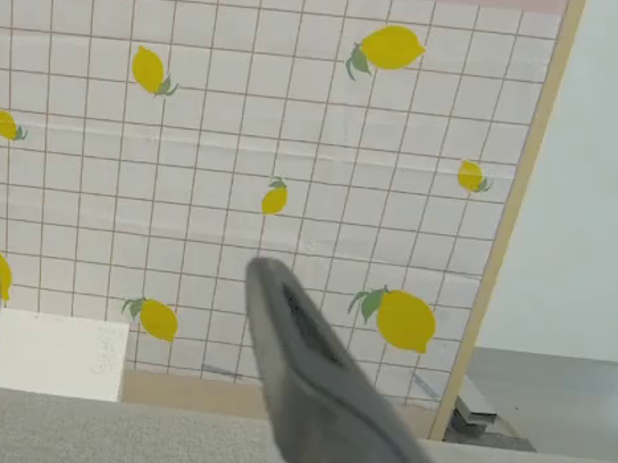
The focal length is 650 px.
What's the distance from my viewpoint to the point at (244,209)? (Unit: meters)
roughly 0.869 meters
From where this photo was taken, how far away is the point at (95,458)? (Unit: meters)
roughly 0.349 meters
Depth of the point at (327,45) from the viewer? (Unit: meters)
roughly 0.815 meters
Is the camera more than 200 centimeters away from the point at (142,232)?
no
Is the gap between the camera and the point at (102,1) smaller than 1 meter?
yes
